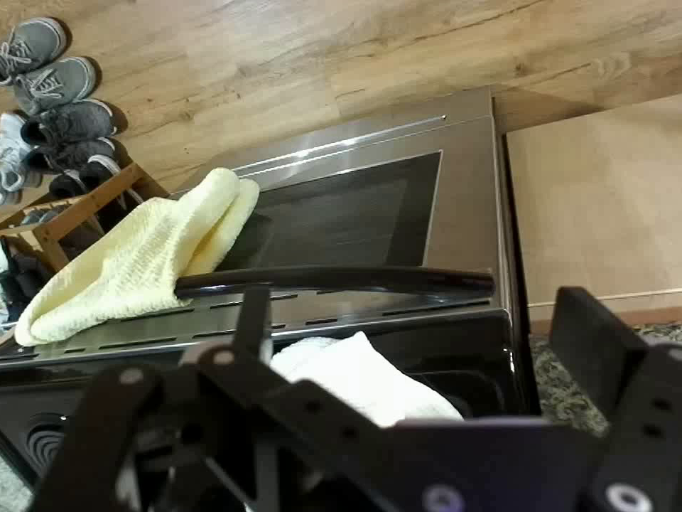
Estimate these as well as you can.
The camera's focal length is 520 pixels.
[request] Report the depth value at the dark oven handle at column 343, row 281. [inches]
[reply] Looks like 21.6 in.
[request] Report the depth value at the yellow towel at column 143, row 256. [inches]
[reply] Looks like 29.3 in.
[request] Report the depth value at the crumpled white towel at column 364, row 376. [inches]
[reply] Looks like 18.7 in.
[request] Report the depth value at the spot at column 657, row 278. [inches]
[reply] Looks like 24.1 in.
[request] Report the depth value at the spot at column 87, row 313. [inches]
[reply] Looks like 27.2 in.
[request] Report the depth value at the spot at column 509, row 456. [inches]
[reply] Looks like 3.6 in.
